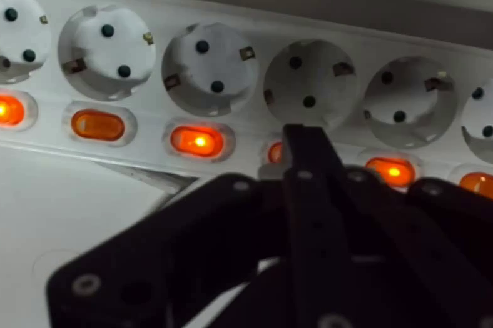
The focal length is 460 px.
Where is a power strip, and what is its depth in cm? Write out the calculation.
Position in the image: (83, 69)
Opposite edges: (265, 163), (289, 17)
Apparent size = √((289 - 265)² + (163 - 17)²) = 148 px
Physical size ≈ 6.2 cm
Depth = focal length × physical size / apparent size = 460 × 6.2 / 148 = 19.3 cm
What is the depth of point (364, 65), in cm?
18.9
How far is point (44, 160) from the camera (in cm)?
24.9
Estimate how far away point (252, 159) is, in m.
0.20
